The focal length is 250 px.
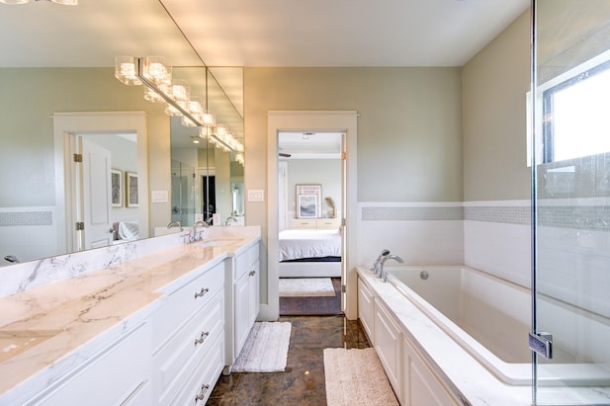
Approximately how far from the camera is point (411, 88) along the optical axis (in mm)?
2594

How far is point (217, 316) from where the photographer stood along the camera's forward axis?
1.56m

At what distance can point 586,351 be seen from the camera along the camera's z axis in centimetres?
110

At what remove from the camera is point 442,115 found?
103 inches

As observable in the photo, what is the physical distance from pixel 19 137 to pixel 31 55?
35 cm

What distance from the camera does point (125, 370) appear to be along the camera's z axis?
2.38 ft

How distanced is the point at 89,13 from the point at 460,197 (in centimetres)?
315

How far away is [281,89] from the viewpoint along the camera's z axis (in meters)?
2.58

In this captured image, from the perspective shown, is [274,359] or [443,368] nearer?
[443,368]

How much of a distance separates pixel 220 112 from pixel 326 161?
14.2 ft

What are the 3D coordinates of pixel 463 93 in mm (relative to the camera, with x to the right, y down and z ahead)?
(1646, -1141, 2577)

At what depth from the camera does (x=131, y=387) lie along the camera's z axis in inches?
29.9

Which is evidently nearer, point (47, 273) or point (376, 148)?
point (47, 273)

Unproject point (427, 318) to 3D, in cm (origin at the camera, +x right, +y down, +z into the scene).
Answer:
(70, 66, 141)

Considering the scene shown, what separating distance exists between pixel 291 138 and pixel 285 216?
2.07 m

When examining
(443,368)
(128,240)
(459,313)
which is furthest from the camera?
(459,313)

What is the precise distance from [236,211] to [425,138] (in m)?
2.13

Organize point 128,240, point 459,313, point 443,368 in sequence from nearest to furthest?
point 443,368 < point 128,240 < point 459,313

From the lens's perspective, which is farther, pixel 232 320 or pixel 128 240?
pixel 232 320

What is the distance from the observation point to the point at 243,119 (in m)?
2.60

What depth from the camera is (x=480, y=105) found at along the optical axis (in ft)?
7.64

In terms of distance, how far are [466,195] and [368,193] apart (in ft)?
3.31

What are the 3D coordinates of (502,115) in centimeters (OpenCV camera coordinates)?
(167, -74, 208)
